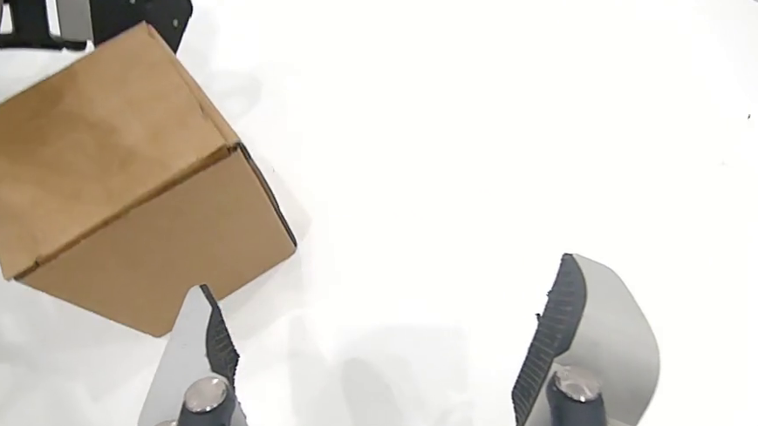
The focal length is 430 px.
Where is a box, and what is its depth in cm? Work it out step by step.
Position in the image: (123, 194)
Edge pixels: (1, 265), (233, 131)
Apparent size = sqrt((233 - 1)**2 + (265 - 131)**2) = 268 px
Actual size ~ 8.3 cm
Depth = focal length * actual size / apparent size = 430 * 8.3 / 268 = 13.3 cm
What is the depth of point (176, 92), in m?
0.15
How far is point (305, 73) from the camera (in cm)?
26.1
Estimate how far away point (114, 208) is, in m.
0.14
